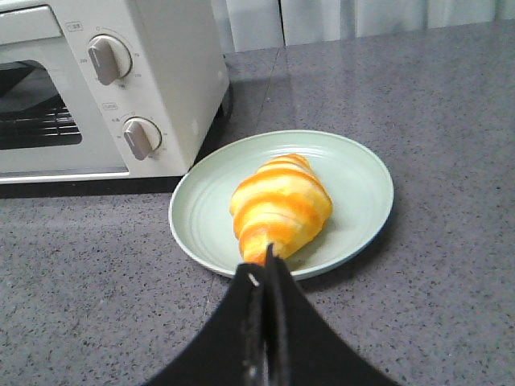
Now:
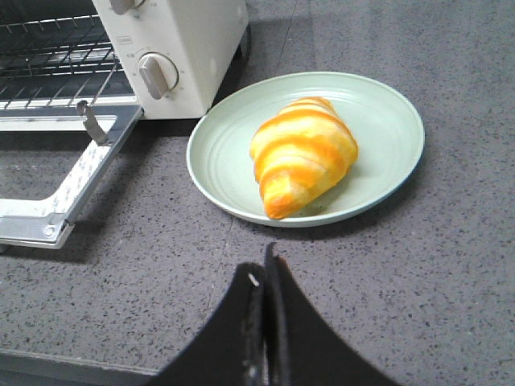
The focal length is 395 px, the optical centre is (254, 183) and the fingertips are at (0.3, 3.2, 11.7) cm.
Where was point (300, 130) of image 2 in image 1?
[277, 188]
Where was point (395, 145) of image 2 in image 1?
[368, 199]
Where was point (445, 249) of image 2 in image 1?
[418, 301]
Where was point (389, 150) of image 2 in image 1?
[362, 204]
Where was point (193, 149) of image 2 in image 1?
[175, 206]
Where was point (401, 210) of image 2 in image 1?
[376, 262]
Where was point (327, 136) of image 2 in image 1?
[301, 193]
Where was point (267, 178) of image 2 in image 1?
[246, 236]
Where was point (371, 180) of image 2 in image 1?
[347, 233]
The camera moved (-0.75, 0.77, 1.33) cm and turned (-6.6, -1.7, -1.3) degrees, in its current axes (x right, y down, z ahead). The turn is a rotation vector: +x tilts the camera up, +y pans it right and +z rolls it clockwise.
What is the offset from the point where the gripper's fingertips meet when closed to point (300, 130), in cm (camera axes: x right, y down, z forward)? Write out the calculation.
In image 1: (277, 188)
Lens distortion: small
Without the rotation = (277, 188) rotated by (6.6, 1.7, 1.3) degrees = (289, 143)
Parallax in y = 143 - 130 = 13 px
Pixels from centre = 143 - 183 = -40 px
Depth = (focal length * move down - pixels from centre * move ahead) / parallax = (395 * 0.77 - (-40) * 1.33) / 13 = (304.15 - (-53.2)) / 13 = 357.35 / 13 = 27.5 cm
Right of the camera = (x - centre x) * depth / focal length = (300 - 254) * 27.5 / 395 = 3.2 cm
Down from the camera = (y - centre y) * depth / focal length = (130 - 183) * 27.5 / 395 = -3.7 cm
From the fingertips = (right, down, depth) - fingertips = (3.2, -3.7, 27.5) - (0.3, 3.2, 11.7) = (2.9, -6.9, 15.8) cm
Between the fingers? no
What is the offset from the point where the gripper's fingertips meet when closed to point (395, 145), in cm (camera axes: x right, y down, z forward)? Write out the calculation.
In image 1: (368, 199)
Lens distortion: small
Without the rotation = (368, 199) rotated by (6.6, 1.7, 1.3) degrees = (381, 156)
Parallax in x = 381 - 395 = -14 px
Pixels from centre = 381 - 254 = 127 px
Depth = (focal length * move right - pixels from centre * move ahead) / parallax = (395 * (-0.75) - 127 * 1.33) / (-14) = (-296.25 - 168.91) / (-14) = -465.16 / (-14) = 33.2 cm
Right of the camera ≈ 11.7 cm
Down from the camera ≈ -3.2 cm
From the fingertips = (right, down, depth) - fingertips = (11.7, -3.2, 33.2) - (0.3, 3.2, 11.7) = (11.4, -6.4, 21.5) cm
Between the fingers? no
